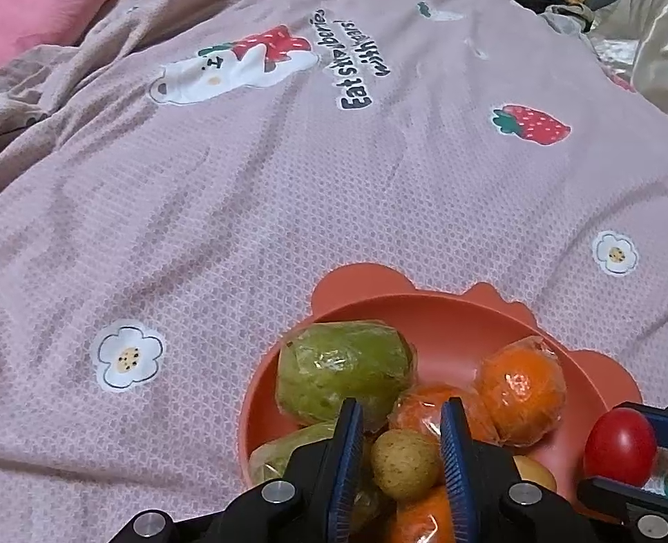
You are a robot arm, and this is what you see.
range to point x=441, y=378 ... 0.172 m
distance from the orange plate seen at x=456, y=320 to the red tomato seen at x=620, y=445 ... 0.091 m
point x=524, y=520 camera distance ... 0.062 m
true distance the pink strawberry-print sheet seen at x=261, y=215 to the small yellow-green round fruit seen at x=403, y=463 ... 0.149 m
